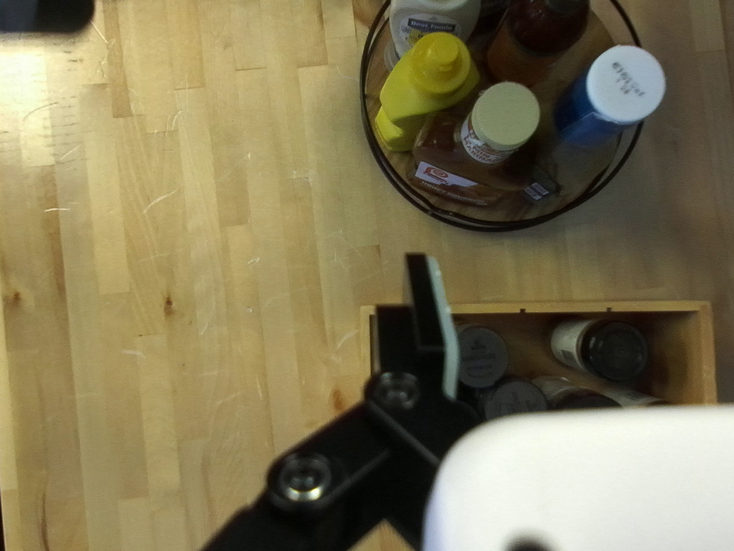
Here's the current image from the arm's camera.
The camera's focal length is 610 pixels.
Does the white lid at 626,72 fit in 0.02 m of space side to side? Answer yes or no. No
